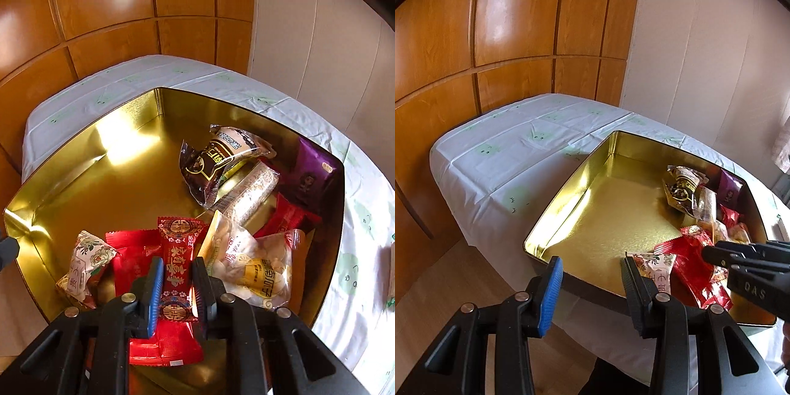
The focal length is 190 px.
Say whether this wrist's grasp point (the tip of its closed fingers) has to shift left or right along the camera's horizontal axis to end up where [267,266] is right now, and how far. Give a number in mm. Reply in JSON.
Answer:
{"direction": "right", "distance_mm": 63}

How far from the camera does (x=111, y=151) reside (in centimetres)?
22.9

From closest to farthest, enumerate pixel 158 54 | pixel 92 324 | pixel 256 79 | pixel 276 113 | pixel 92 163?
pixel 92 324, pixel 92 163, pixel 276 113, pixel 158 54, pixel 256 79

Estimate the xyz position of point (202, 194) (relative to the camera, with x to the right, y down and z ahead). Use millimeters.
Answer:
(4, -2, 166)

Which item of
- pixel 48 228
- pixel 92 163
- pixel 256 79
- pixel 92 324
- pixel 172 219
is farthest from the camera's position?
pixel 256 79

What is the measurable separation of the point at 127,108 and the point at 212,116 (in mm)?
116

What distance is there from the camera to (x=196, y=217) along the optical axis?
0.577 ft

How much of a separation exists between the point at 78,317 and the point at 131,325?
2.3 cm

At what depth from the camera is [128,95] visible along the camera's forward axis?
0.325 m

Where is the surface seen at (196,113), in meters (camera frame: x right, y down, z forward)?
(0.001, -0.118, 0.244)

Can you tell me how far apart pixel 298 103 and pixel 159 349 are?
47.0 centimetres

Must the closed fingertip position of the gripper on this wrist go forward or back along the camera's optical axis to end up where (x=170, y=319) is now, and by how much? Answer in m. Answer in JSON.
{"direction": "back", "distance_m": 0.026}

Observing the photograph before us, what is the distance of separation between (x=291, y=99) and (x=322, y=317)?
1.347ft

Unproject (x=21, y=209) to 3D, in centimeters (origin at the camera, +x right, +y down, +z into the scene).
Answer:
(-19.9, 0.9, 14.2)

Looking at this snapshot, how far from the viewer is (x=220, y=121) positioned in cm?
23.4

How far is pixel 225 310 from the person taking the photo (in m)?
0.070

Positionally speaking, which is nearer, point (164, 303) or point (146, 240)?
point (164, 303)

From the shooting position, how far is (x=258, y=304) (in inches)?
4.18

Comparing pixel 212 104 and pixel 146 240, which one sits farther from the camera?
pixel 212 104

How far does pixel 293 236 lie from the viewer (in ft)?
0.447

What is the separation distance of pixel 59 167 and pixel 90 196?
0.055 m

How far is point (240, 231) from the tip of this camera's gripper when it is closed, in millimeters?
51

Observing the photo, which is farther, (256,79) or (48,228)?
(256,79)

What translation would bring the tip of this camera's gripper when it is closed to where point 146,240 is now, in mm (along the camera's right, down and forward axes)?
(-28, -13, 17)

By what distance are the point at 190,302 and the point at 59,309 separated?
4.08 inches

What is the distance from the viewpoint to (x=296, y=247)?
0.132 m

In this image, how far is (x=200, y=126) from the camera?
25.5 cm
